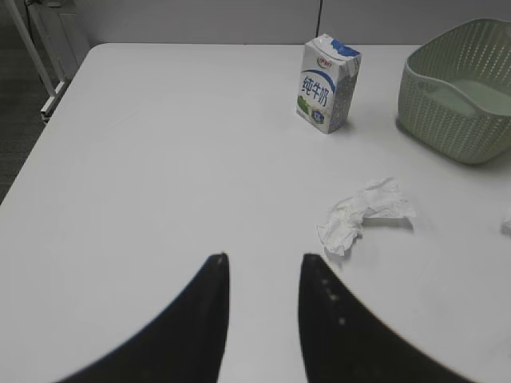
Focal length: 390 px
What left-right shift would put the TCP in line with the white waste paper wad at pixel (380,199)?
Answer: For the white waste paper wad at pixel (380,199): 13.0 cm right.
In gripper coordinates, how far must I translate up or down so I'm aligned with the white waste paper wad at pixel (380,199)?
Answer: The TCP, moving up or down in gripper coordinates to center on the white waste paper wad at pixel (380,199), needs to go 9.9 cm down.
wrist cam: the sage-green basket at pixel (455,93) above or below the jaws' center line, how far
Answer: Move 0.9 cm up.
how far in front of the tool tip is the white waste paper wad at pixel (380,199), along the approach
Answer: Around 29.6 cm to go.
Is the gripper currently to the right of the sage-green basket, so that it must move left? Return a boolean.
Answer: False
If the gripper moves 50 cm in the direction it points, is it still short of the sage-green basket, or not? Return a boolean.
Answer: False
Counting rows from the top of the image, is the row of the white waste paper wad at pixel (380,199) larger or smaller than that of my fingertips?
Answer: The row number is smaller for the white waste paper wad at pixel (380,199).
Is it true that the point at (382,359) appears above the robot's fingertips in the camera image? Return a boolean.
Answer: False.
